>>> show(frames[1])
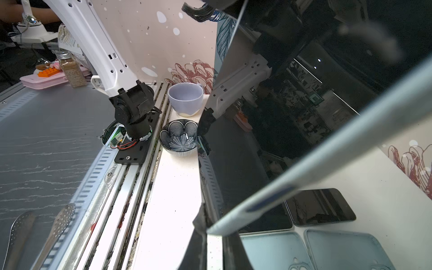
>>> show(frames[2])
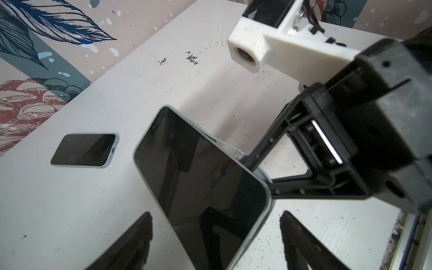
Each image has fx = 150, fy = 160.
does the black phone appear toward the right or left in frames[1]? right
